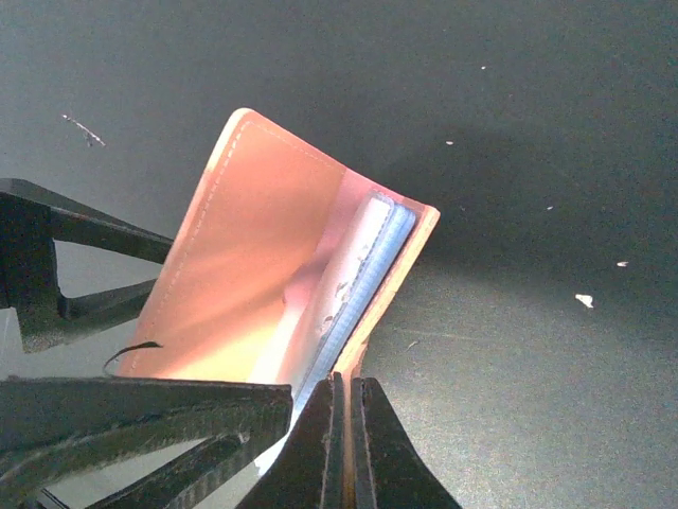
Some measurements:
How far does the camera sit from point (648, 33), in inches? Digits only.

5.8

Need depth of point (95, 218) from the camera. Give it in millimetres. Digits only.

148

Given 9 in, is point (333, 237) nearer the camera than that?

yes

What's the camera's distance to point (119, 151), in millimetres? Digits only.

235

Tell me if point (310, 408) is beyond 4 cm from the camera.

yes

